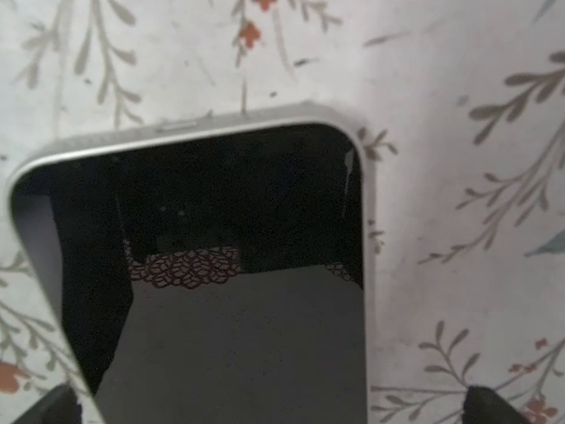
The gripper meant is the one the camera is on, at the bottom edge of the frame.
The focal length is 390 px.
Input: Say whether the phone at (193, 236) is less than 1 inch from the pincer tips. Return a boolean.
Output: False
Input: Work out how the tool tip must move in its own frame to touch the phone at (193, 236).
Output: 19 mm to the left, then 39 mm up, then 12 mm forward
